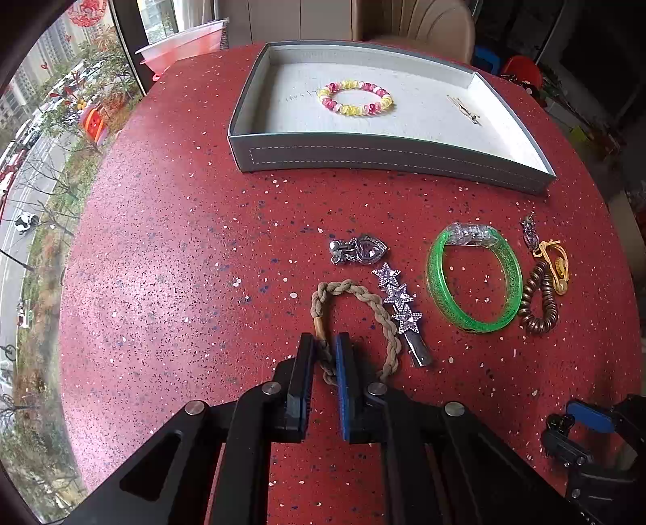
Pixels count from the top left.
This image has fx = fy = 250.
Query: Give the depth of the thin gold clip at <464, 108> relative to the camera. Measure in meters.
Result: 0.22 m.
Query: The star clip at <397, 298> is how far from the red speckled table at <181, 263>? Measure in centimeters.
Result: About 13 cm, straight-line.
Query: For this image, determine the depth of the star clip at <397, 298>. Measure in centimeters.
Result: 14 cm or so.
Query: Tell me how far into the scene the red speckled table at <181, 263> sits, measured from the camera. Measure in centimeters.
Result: Estimated at 14 cm.
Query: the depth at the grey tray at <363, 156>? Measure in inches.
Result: 6 in from the camera.
